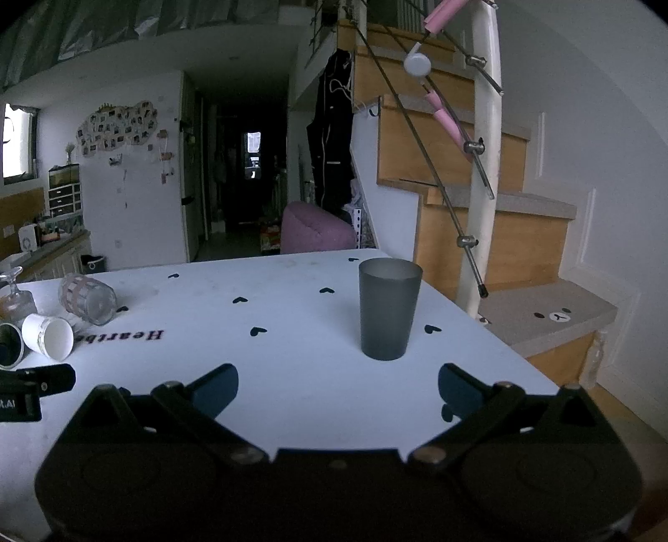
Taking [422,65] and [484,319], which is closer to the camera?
[422,65]

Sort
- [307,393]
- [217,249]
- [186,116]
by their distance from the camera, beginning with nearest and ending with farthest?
[307,393] → [186,116] → [217,249]

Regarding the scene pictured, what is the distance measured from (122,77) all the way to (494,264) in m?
3.233

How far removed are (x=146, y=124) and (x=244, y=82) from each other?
1173 millimetres

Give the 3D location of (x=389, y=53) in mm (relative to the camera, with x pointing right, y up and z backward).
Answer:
(161, 808, -829)

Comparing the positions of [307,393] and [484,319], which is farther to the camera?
[484,319]

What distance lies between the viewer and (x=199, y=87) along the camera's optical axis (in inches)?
103.32

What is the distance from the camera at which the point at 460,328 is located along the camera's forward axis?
449 mm

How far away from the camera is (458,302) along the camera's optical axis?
1.900 ft

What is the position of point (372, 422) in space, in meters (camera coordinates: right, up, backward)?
(0.029, -0.129, -0.281)

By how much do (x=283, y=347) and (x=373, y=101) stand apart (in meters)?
0.721

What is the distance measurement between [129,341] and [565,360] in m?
0.962

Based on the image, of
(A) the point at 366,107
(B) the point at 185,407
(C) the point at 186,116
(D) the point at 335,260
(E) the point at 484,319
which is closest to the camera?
(B) the point at 185,407

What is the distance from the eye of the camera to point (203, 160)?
132.91 inches

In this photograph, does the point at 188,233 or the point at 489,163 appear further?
the point at 188,233

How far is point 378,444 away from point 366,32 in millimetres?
1232

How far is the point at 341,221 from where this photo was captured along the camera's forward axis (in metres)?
1.056

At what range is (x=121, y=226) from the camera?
7.930 feet

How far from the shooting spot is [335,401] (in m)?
0.309

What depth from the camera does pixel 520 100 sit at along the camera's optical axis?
2.801ft

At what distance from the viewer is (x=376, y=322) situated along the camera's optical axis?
357 mm

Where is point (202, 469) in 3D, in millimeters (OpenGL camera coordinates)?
(-26, -34, -47)

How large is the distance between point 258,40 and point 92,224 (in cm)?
229.8
